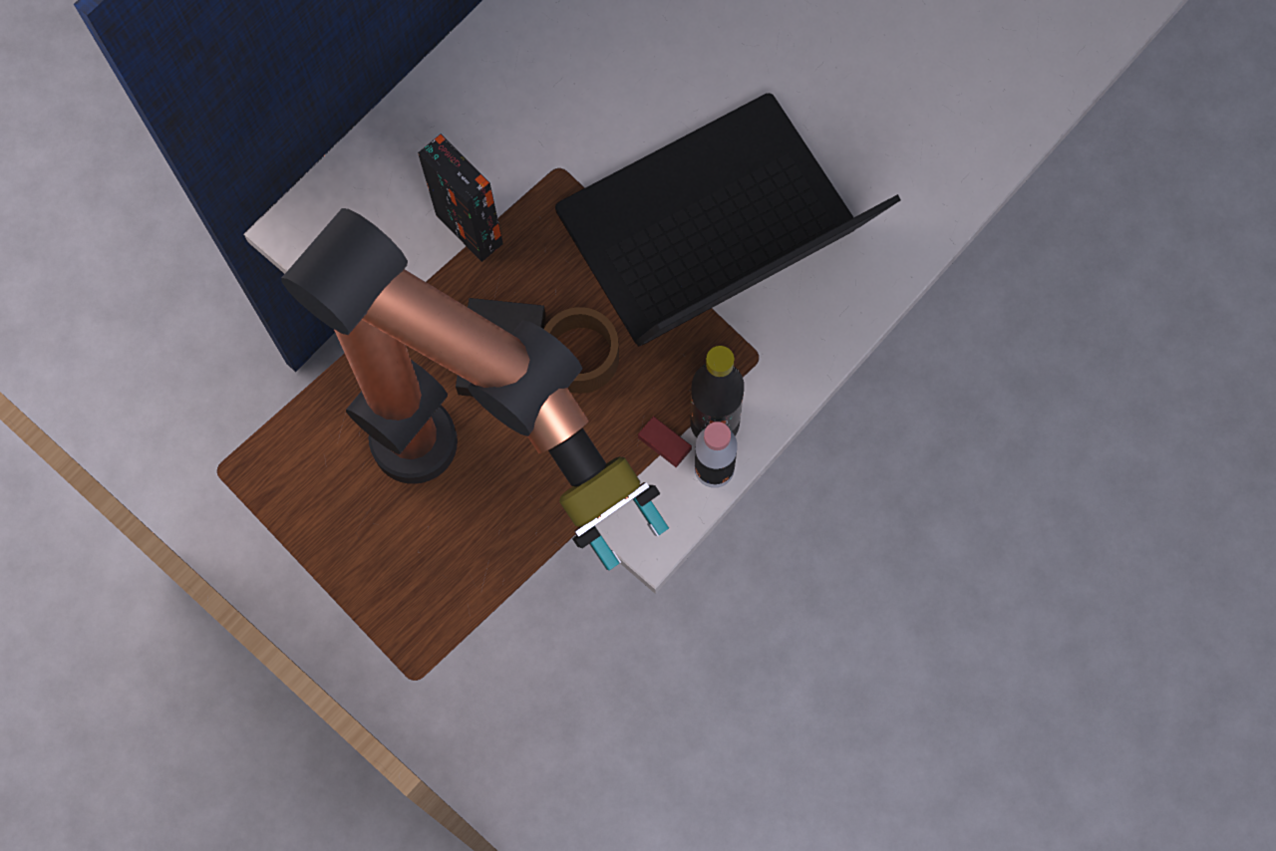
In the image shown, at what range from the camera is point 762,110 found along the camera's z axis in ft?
7.722

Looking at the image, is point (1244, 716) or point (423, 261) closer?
point (423, 261)

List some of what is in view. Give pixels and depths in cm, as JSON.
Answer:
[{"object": "block", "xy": [664, 441], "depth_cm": 221.9}]

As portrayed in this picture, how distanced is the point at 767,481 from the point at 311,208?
905 mm

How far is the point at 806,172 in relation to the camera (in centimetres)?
232.7

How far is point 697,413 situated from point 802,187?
359 millimetres

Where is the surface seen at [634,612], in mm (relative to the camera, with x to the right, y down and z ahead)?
(-5, 285, 2841)

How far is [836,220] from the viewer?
230.7cm

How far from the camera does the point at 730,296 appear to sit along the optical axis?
224.5cm

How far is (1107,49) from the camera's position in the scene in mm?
2386

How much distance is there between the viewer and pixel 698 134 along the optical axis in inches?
92.33

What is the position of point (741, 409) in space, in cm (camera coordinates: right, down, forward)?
(12.0, -1.9, 216.1)

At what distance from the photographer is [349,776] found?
277.3 cm

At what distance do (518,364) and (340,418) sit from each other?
511mm

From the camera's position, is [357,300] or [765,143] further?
[765,143]

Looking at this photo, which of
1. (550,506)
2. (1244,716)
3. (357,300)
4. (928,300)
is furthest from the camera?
(928,300)

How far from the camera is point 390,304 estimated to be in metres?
1.701

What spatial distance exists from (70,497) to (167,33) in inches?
43.07
